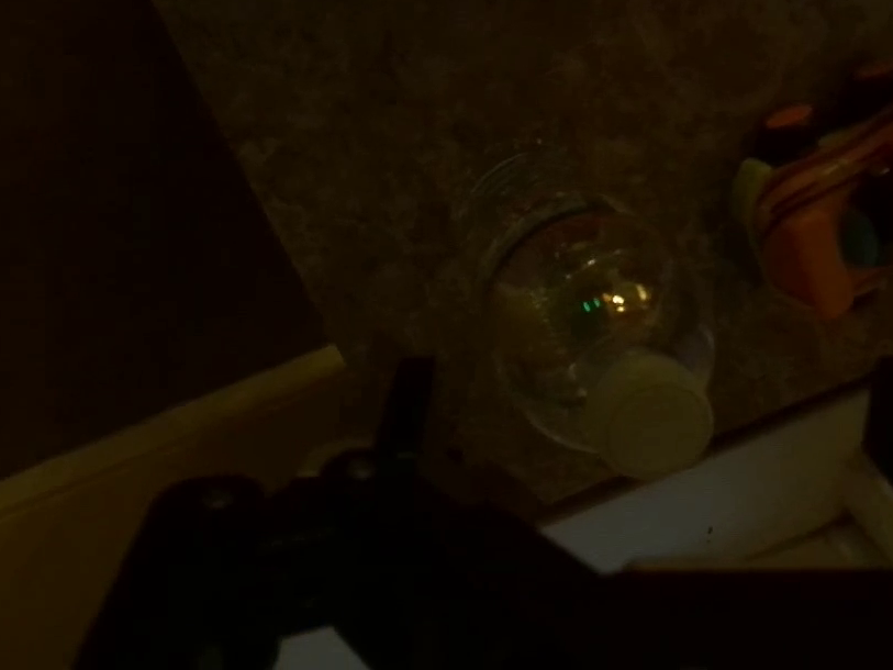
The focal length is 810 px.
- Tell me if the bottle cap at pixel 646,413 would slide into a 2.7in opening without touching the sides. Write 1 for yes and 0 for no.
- 1
